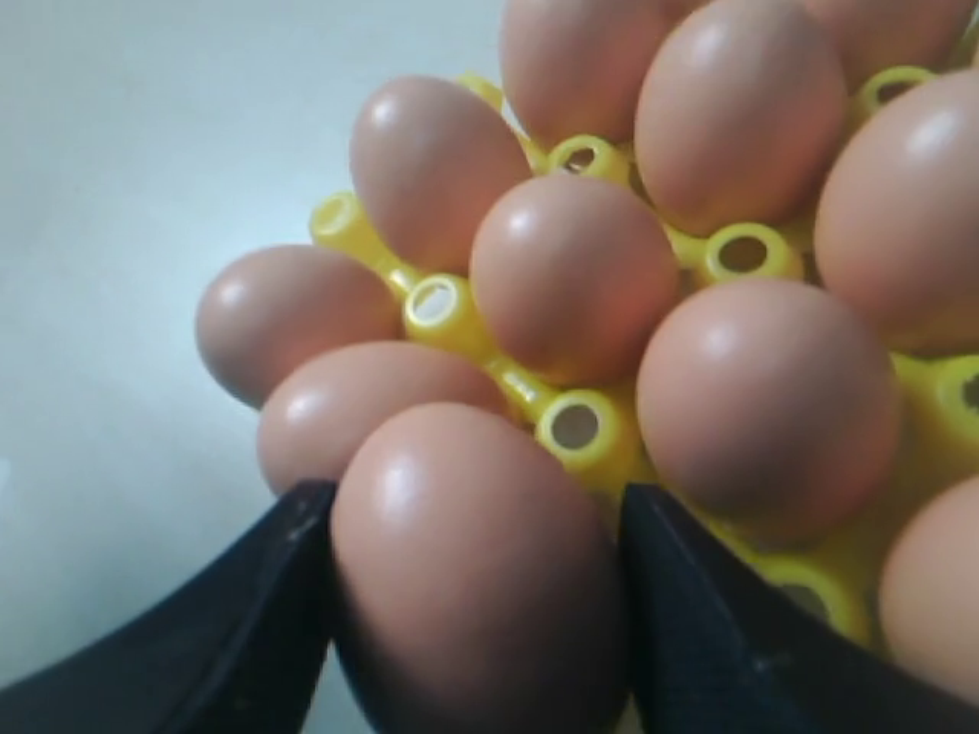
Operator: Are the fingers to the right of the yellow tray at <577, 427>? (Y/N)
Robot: N
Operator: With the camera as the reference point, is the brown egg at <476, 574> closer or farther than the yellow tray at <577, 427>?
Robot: closer
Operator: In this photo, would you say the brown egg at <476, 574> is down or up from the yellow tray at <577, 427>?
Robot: down
